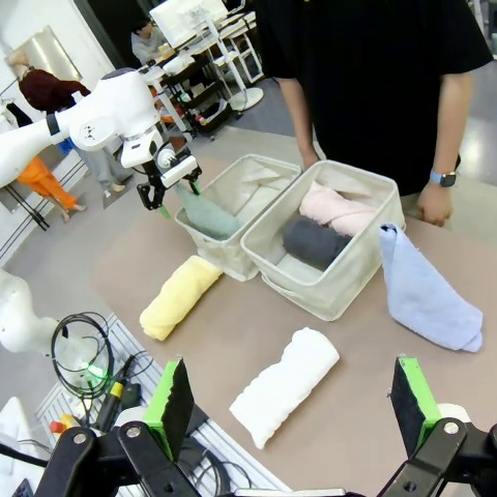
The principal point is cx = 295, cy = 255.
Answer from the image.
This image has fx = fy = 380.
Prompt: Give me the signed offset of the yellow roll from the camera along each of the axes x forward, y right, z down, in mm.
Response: (849, -230, 50)

